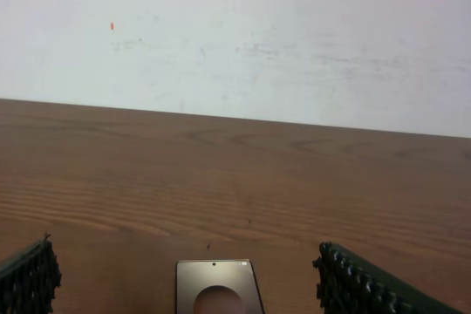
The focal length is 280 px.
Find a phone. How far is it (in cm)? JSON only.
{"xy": [216, 289], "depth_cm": 26.3}
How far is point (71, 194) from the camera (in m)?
0.363
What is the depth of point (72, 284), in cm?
25.8
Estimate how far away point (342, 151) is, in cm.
52.0
